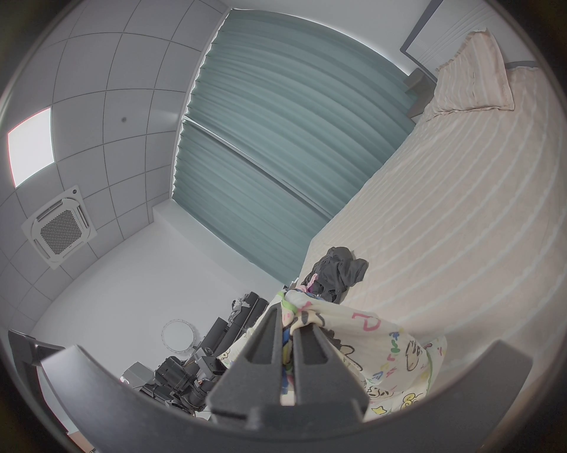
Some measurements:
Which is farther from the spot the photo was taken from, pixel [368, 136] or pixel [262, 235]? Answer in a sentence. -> Of the pair pixel [368, 136] and pixel [262, 235], the one farther out is pixel [262, 235].
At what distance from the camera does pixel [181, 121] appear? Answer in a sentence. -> From the look of it, pixel [181, 121] is 1.71 m from the camera.
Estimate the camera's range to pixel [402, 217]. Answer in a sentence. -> The camera is separated from pixel [402, 217] by 0.54 m.
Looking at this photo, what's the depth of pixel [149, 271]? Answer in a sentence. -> The camera is separated from pixel [149, 271] by 1.93 m.
